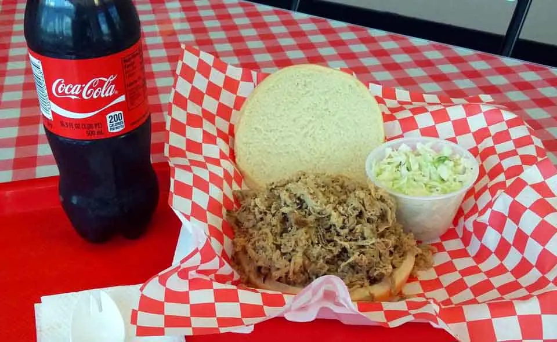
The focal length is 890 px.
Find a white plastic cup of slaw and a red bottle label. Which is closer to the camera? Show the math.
White plastic cup of slaw: at (430, 206), depth ≈ 57.2 cm
Red bottle label: at (91, 94), depth ≈ 51.1 cm
Depths: 51.1 < 57.2
Closer to the camera: red bottle label
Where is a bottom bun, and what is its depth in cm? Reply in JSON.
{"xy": [355, 294], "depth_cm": 52.3}
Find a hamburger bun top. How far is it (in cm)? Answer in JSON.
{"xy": [307, 126], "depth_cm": 64.1}
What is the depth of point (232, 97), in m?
0.670
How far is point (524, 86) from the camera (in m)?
0.782
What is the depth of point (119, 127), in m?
0.530
